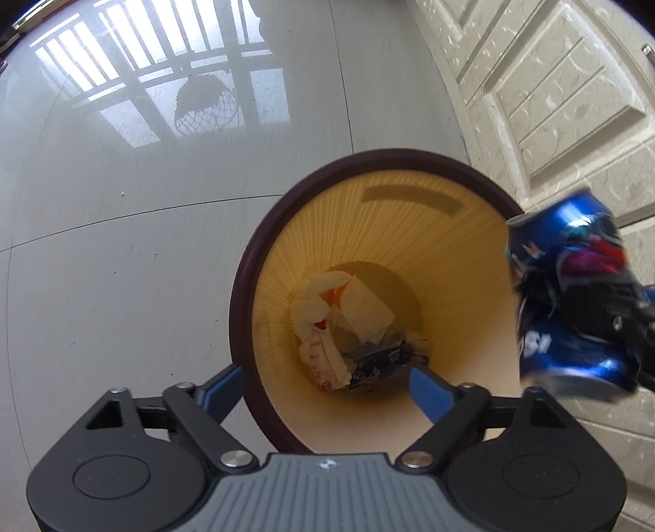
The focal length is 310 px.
What is the range offset of the spot at (344,219) behind the spot at (489,190), in centimeters? about 6.9 centimetres
depth check: the spot at (562,176) vs the spot at (378,306), which is farther the spot at (378,306)
Can you tell if the spot at (228,95) is more than 20 centimetres away from the camera? yes
What's the depth to the spot at (310,52), in centimeters? about 50.0 centimetres
How far does the camera sit from the spot at (209,203), in centimeters? about 46.0 centimetres
Give an estimate of the distance between the spot at (562,176) and the spot at (378,306). [centimeters] about 29.3 centimetres
